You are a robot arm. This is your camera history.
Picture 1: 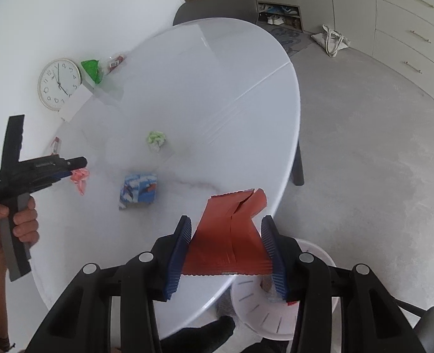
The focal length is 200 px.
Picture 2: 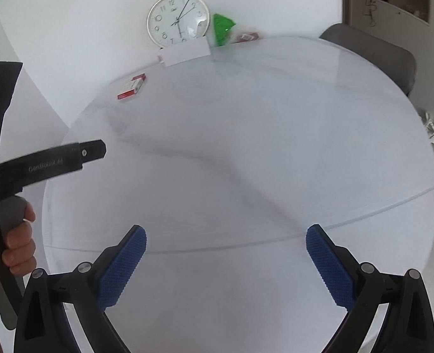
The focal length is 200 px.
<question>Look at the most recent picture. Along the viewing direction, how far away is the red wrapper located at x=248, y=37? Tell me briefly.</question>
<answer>Close to 67.2 cm.</answer>
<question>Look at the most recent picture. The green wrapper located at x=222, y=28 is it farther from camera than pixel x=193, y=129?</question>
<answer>Yes.</answer>
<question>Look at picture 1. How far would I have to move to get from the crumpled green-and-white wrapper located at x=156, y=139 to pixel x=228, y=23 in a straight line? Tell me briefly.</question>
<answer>Around 49.6 cm.</answer>
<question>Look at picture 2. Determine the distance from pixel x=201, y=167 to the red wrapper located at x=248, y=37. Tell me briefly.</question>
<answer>66.7 cm or so.</answer>
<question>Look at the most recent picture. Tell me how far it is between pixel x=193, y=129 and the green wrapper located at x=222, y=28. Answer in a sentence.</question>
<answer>The distance is about 52.0 cm.</answer>
